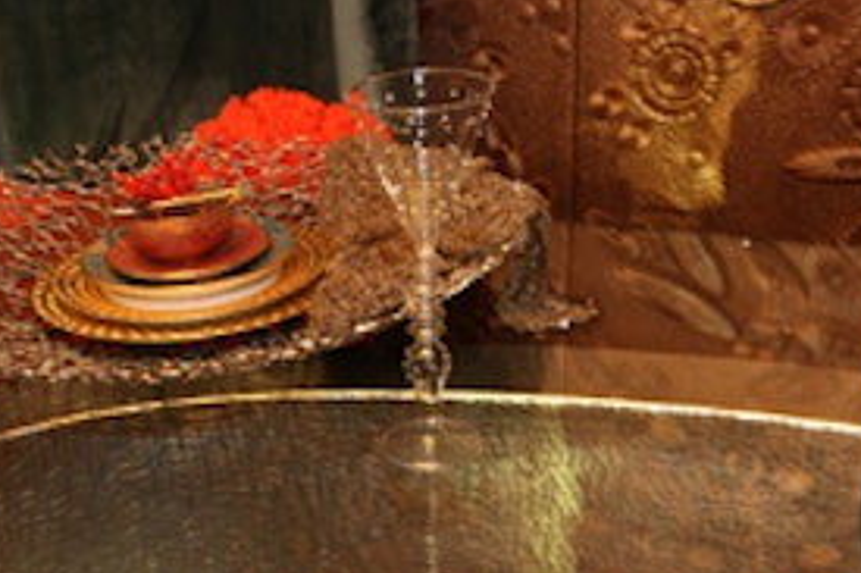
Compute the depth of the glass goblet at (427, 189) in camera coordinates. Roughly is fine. Its depth is about 122 cm.
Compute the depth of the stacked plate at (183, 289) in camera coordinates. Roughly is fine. Its depth is about 128 cm.
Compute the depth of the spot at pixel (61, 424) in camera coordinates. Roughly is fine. Its depth is about 129 cm.
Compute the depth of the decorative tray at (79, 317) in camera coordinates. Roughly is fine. Its depth is about 129 cm.
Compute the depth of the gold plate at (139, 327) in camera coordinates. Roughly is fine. Its depth is about 127 cm.
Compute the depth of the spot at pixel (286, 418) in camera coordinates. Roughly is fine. Its depth is about 126 cm.
